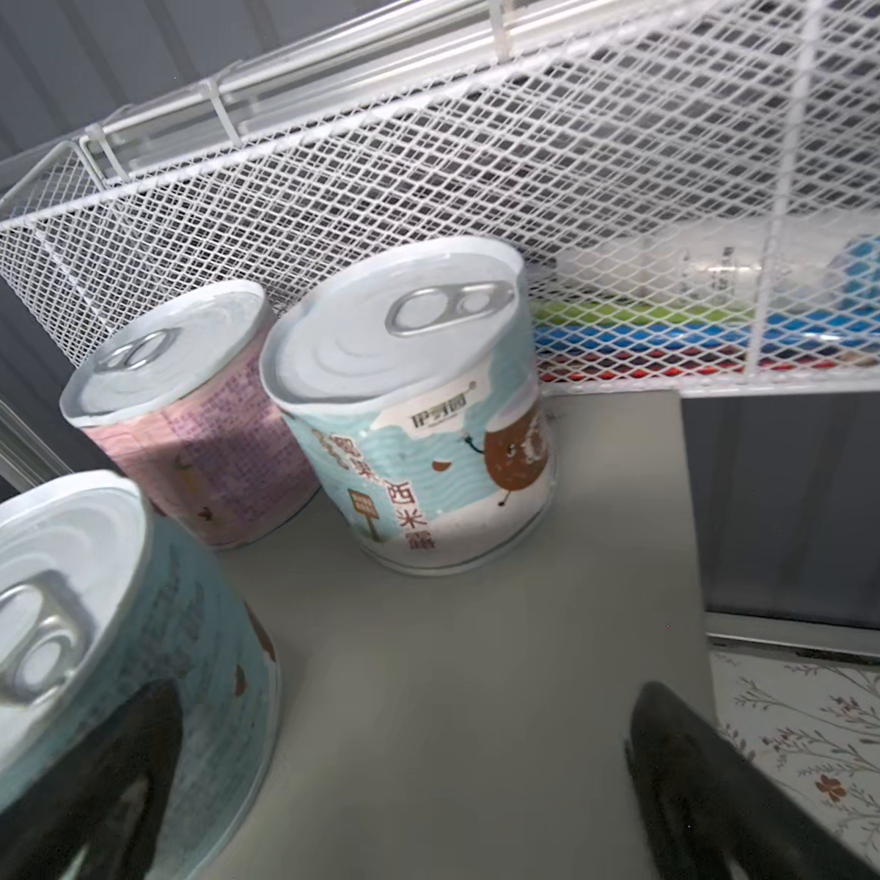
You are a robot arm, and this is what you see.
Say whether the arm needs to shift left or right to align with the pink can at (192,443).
Left.

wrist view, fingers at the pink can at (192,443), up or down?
Nudge it up.

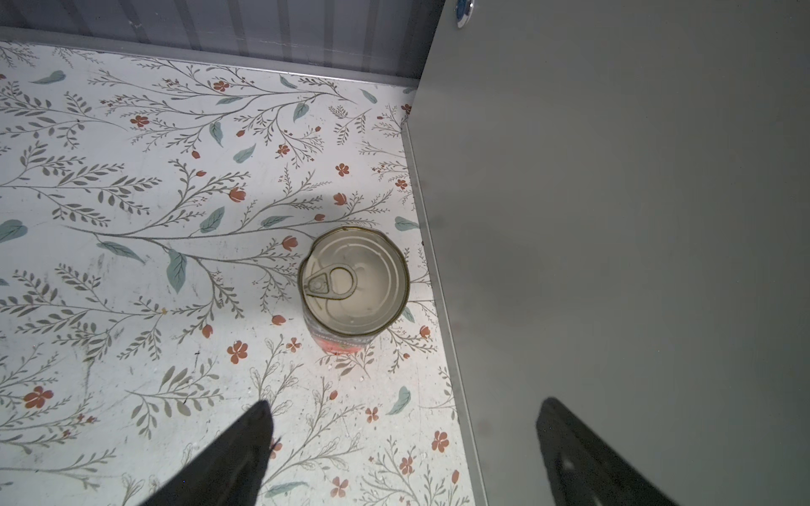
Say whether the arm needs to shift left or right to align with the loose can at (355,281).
Left.

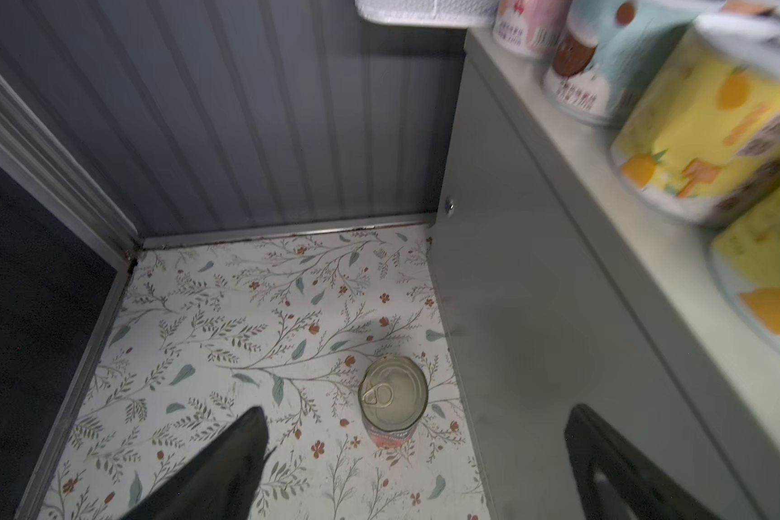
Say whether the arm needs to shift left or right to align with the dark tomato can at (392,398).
Left.

